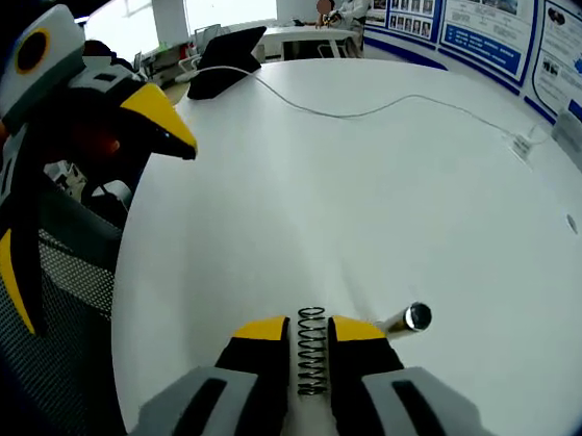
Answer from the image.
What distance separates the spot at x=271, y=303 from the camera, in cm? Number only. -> 12.9
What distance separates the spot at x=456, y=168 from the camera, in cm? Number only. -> 19.4
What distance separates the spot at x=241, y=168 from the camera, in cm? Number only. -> 21.0
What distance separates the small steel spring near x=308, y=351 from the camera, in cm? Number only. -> 10.9
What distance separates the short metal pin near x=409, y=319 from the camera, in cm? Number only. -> 6.5
